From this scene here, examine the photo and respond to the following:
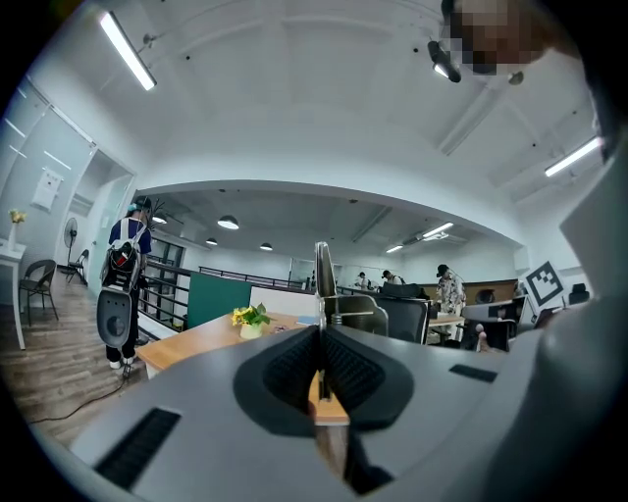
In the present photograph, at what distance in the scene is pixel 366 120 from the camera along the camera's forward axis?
179.2 centimetres

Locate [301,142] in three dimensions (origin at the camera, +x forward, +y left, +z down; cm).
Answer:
(169.8, 17.4, -144.5)

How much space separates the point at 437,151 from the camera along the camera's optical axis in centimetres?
174.8

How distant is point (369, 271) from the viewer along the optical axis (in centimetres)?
518.0

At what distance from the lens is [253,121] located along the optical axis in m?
1.785

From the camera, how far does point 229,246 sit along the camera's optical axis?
4975 millimetres

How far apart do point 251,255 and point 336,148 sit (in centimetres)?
441.7

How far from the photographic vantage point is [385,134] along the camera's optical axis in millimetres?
1760

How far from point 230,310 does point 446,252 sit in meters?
5.979

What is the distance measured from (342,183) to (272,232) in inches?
159.86

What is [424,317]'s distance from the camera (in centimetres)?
107.3

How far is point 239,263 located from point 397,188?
16.734 feet

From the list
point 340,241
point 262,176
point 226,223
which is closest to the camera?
point 262,176

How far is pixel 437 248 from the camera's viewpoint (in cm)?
438.2

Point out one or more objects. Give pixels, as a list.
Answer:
- clip (323, 287)

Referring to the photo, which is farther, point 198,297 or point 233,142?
point 233,142

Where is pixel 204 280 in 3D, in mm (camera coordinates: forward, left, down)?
(1229, 1072, 289)

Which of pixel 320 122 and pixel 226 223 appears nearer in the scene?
pixel 320 122
